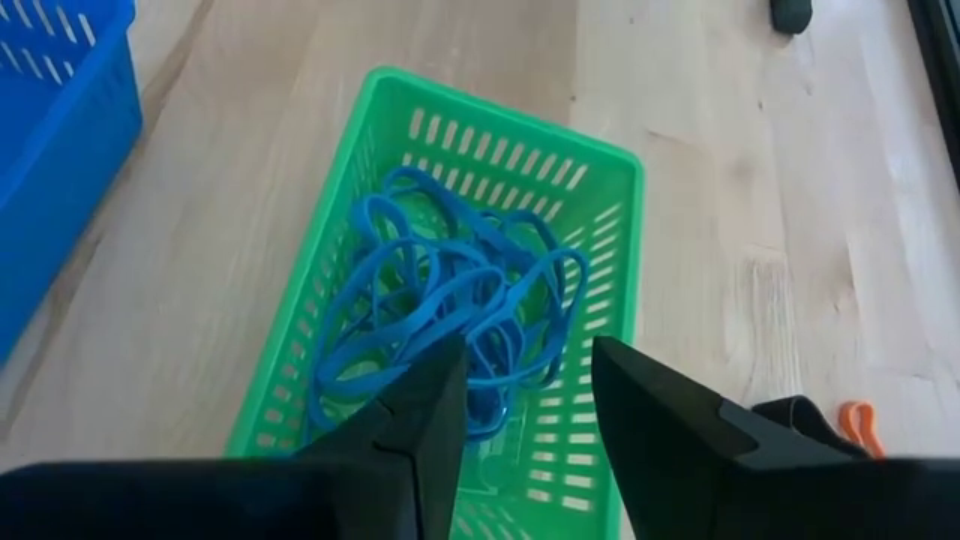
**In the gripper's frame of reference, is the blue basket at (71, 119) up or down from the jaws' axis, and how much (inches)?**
up by 1.9

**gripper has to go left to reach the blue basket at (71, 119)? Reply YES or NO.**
YES.

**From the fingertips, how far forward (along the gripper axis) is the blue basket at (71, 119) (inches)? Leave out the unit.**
2.2

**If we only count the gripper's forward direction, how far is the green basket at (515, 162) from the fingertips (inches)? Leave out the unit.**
4.4

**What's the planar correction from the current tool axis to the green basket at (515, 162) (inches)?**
right by 0.1; up by 1.0

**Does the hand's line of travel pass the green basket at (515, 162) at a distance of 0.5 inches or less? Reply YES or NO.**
NO.

